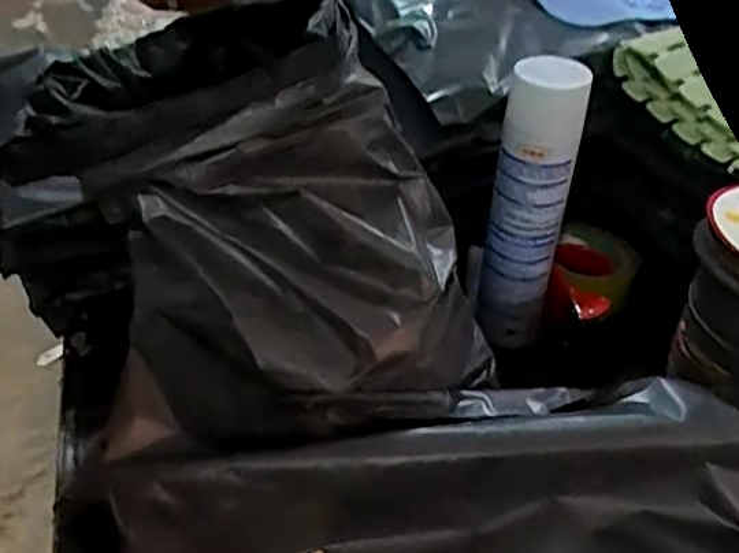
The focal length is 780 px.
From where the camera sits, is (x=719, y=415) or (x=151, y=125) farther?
(x=719, y=415)

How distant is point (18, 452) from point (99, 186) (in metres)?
1.245

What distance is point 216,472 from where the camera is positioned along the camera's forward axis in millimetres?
493

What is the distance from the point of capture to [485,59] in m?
0.771

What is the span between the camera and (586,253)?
857mm

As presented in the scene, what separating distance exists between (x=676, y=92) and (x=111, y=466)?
1.980 ft

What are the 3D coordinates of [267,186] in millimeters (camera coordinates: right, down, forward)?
(-67, -59, 509)

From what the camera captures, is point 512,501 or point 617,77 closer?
point 512,501

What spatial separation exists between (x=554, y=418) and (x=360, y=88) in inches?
10.19

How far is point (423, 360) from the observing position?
0.522 meters

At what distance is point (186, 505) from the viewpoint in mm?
491

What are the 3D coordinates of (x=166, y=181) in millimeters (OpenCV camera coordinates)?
(-121, -57, 464)

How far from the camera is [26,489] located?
60.68 inches

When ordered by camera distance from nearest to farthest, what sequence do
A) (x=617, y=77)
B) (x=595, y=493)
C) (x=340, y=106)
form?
1. (x=340, y=106)
2. (x=595, y=493)
3. (x=617, y=77)

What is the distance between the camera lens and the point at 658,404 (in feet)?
1.745

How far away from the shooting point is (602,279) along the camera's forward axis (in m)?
0.824

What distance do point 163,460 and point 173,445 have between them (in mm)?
11

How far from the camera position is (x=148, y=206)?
0.549 m

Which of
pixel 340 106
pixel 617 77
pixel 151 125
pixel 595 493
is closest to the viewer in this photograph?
pixel 151 125

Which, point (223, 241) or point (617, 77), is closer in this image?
point (223, 241)

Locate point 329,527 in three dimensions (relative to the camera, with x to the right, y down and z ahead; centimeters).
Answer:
(-2.8, 17.3, 53.4)

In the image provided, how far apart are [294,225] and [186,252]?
7.6 centimetres

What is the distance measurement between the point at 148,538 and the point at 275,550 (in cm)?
8.8
